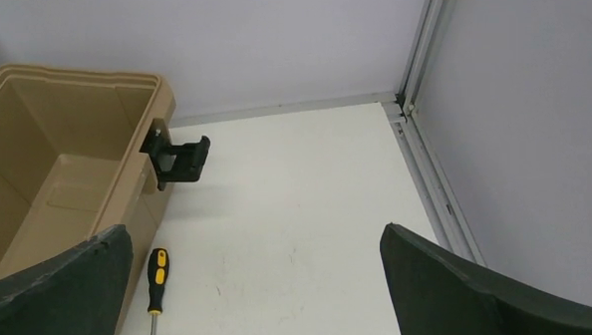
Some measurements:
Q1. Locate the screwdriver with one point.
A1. (154, 308)

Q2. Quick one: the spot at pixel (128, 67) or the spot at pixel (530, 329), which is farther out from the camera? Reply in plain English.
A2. the spot at pixel (128, 67)

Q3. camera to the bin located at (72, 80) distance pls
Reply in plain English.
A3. Its depth is about 52.1 cm.

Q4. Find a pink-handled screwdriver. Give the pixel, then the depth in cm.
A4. There isn't a pink-handled screwdriver in this view.

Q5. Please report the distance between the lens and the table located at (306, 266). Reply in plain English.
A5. Roughly 55.2 cm from the viewpoint.

